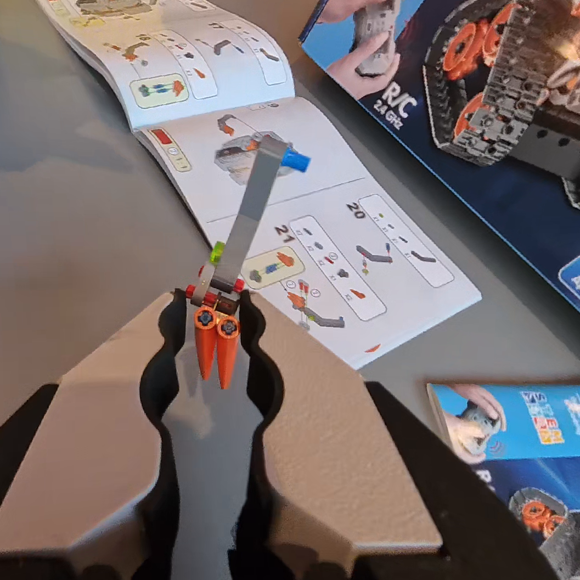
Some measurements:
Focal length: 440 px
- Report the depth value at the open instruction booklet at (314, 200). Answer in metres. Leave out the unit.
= 0.270
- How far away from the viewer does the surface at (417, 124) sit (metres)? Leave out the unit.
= 0.288
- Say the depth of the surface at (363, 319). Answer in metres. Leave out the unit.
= 0.231
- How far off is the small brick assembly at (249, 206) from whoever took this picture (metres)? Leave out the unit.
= 0.148
